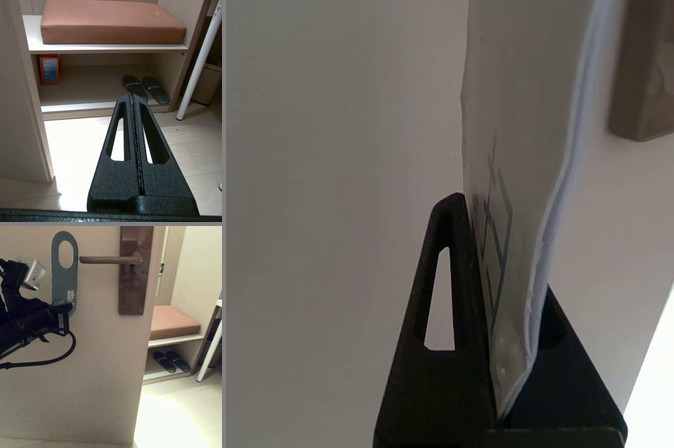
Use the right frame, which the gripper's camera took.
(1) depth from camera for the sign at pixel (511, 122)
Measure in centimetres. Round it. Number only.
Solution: 8
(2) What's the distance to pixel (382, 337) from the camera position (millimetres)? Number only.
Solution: 268
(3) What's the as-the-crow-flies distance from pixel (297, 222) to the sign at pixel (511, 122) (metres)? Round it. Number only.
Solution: 0.14
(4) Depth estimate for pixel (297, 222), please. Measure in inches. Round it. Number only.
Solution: 8
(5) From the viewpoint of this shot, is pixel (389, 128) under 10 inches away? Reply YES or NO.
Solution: YES
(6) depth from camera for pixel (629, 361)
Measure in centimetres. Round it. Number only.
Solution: 47
